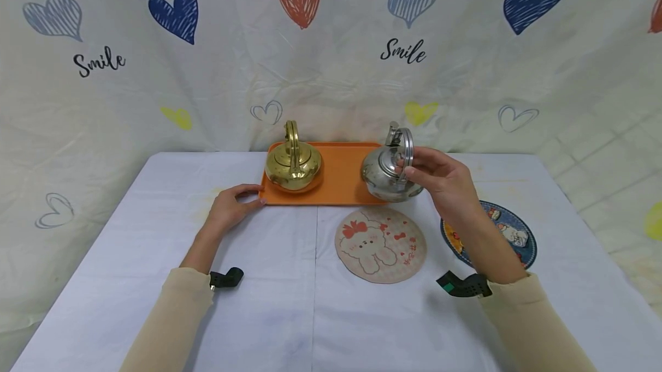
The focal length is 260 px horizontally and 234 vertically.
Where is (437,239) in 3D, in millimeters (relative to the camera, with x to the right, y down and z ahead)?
(211, 117, 511)

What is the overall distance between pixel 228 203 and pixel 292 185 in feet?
0.462

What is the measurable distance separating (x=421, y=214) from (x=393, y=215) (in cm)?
5.8

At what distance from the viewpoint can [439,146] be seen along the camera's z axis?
678 millimetres

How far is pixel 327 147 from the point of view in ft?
2.203

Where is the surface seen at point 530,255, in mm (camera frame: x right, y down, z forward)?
(377, 146, 492)

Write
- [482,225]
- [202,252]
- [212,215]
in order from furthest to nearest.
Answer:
[212,215], [202,252], [482,225]

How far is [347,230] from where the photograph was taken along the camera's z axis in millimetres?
528

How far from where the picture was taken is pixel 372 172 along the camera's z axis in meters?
0.492

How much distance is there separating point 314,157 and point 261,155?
20.4cm

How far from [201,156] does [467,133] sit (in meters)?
0.680

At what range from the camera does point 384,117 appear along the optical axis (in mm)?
629

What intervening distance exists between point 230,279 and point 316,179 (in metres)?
0.277

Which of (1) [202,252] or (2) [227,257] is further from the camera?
(2) [227,257]

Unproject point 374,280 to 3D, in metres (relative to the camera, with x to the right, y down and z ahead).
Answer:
(0.078, 0.189, 0.461)

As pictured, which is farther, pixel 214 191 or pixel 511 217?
pixel 214 191

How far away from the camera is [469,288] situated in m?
0.351

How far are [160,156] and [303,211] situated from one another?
1.386ft

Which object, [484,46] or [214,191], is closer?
[484,46]

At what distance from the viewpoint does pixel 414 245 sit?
1.662 feet

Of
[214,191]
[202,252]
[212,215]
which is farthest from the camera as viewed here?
[214,191]

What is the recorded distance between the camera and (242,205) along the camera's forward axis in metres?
0.498

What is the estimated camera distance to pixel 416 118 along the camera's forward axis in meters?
0.634
